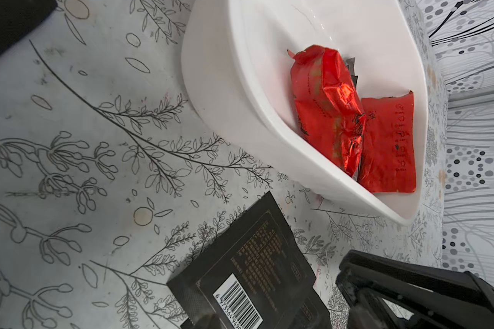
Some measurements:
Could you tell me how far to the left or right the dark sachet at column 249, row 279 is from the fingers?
Left: 0.019 m.
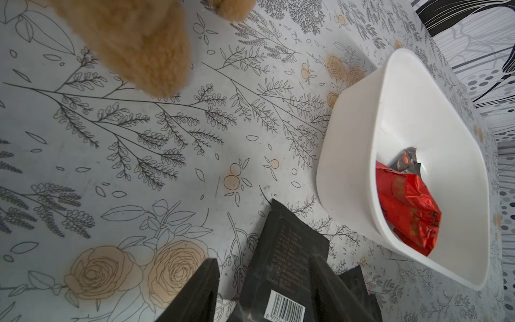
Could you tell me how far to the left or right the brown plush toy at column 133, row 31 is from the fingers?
Left: 0.053 m.
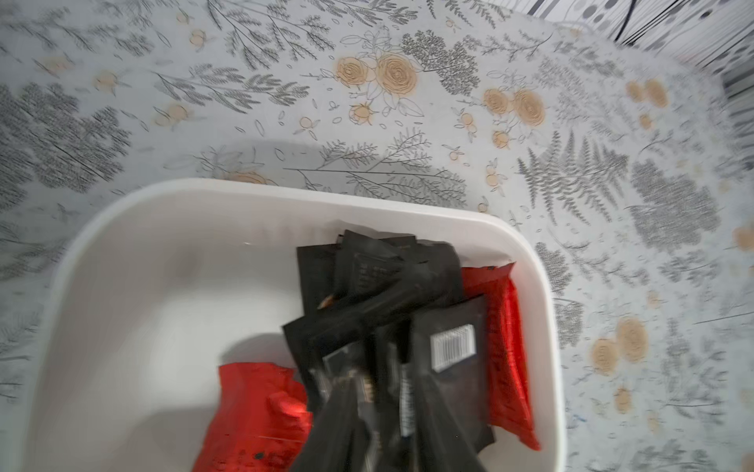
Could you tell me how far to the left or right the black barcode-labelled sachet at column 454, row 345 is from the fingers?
Right: 0.040 m.
